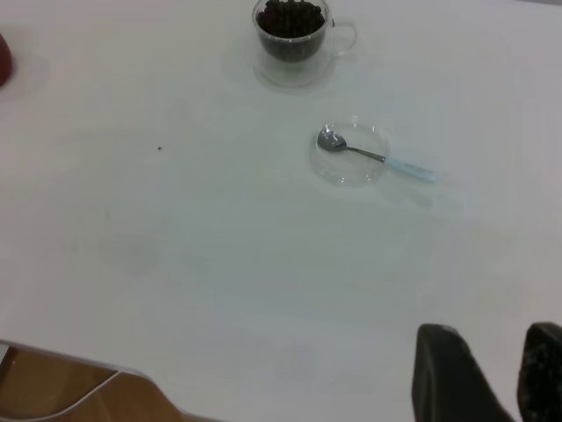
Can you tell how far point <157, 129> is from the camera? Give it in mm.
608 millimetres
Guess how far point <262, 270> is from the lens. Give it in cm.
51 centimetres
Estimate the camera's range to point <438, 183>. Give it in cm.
56 centimetres
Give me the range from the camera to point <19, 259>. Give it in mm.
531 millimetres
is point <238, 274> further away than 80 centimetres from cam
nope
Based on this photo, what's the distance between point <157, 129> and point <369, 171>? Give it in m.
0.24 metres
